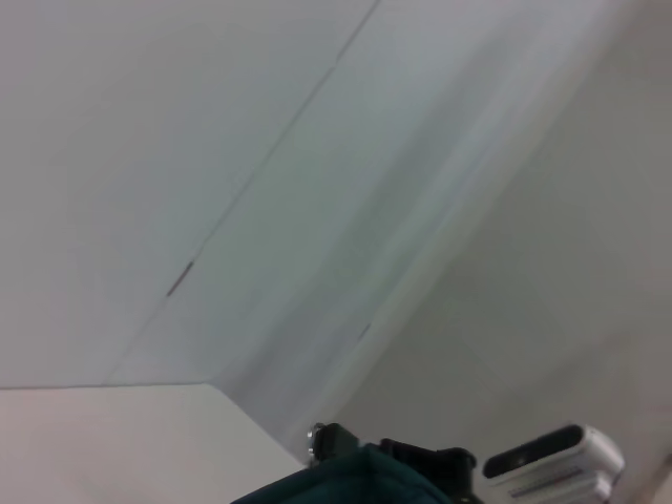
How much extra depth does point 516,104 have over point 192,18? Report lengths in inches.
roughly 31.3 in
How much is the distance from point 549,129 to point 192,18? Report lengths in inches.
roughly 55.7 in
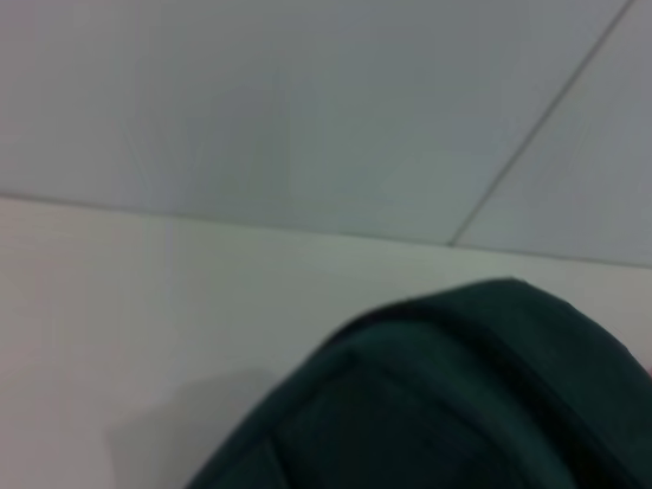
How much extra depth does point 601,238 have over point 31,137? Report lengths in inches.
roughly 7.7 in
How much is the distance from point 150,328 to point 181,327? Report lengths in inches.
roughly 0.7 in
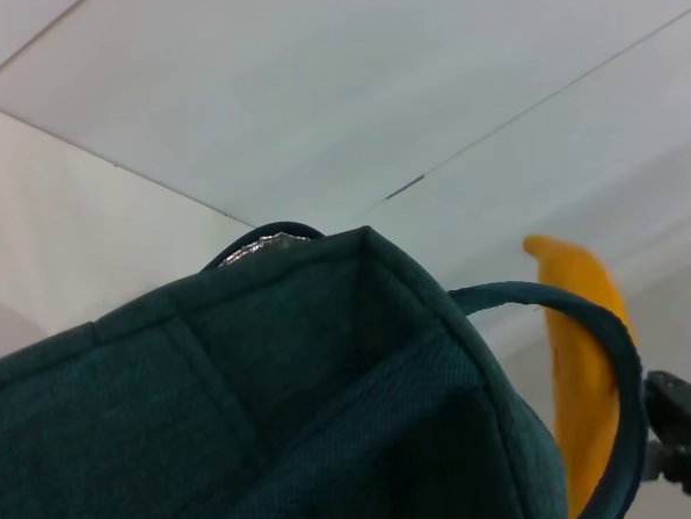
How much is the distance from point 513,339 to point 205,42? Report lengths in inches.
roughly 48.6 in
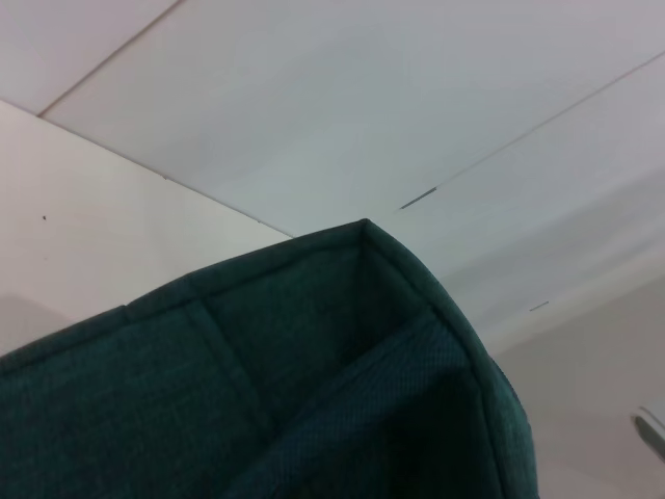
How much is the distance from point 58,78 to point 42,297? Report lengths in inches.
roughly 5.3 in
